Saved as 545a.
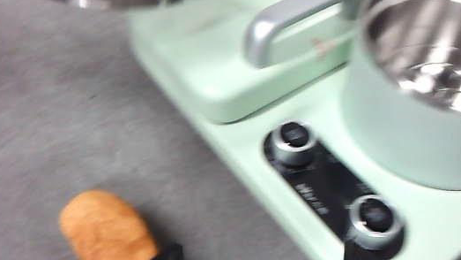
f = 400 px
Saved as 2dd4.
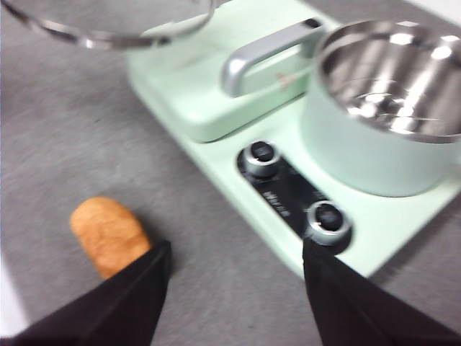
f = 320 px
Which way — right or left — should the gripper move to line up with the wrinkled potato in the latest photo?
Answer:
left
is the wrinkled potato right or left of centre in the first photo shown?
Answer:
left
